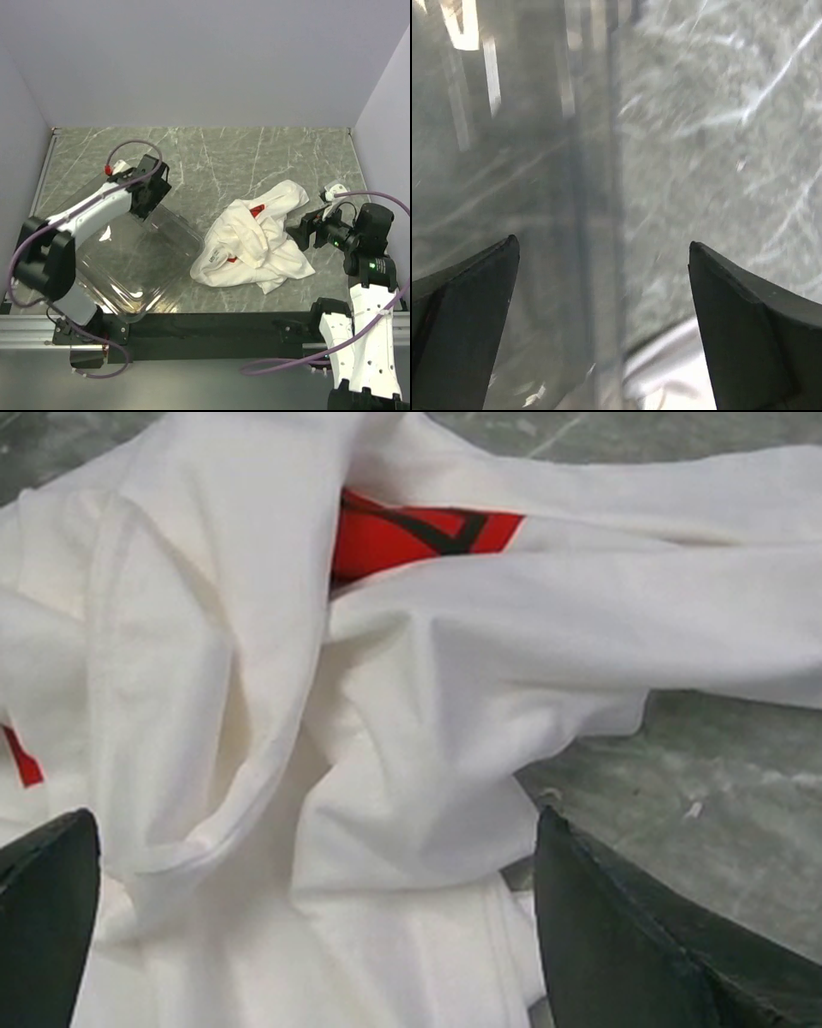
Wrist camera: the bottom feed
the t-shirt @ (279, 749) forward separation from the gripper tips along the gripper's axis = 4 in
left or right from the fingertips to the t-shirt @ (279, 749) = left
